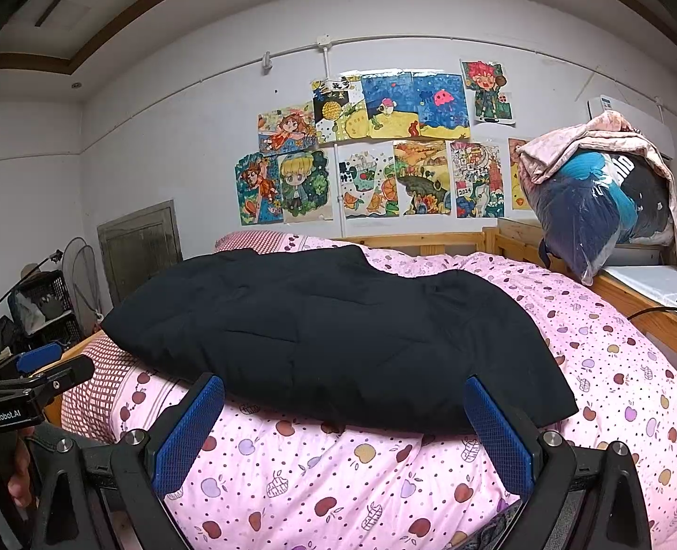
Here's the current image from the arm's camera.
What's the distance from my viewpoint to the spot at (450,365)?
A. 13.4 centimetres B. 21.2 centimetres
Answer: B
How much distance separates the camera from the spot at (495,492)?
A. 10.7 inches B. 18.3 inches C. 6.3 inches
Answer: C
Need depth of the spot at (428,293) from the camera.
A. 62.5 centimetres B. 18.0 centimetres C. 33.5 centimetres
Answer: C
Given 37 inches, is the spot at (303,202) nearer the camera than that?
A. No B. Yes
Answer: A
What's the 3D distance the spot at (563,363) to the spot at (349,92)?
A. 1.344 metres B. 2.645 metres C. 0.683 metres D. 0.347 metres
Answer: A
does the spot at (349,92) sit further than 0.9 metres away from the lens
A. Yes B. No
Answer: A
